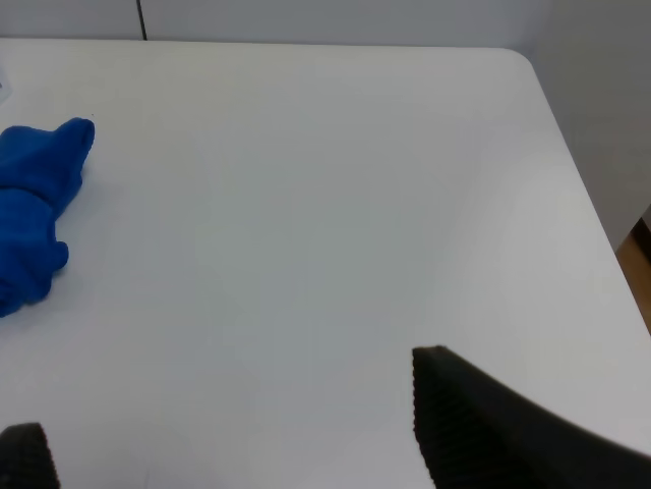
Q: Need depth of point (x=418, y=70) from the camera.
A. 41.2 in
B. 22.4 in
C. 12.2 in
D. 6.6 in
A: B
Q: Need depth of point (x=95, y=435) from the camera.
A. 24.8 in
B. 12.6 in
A: B
Q: Need depth of point (x=1, y=231) from the camera.
A. 3.1 in
B. 28.1 in
C. 6.4 in
D. 13.4 in
A: D
